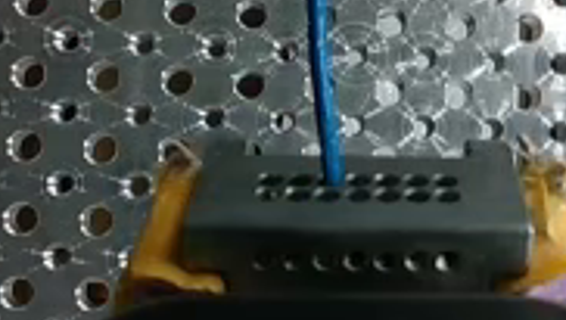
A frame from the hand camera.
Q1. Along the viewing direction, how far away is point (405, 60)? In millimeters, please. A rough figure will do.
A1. Around 266 millimeters.

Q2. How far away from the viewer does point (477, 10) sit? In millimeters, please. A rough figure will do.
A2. Around 267 millimeters.

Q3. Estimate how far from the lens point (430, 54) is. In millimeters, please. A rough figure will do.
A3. Around 266 millimeters.

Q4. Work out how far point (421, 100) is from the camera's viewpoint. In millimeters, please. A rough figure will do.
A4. Around 266 millimeters.

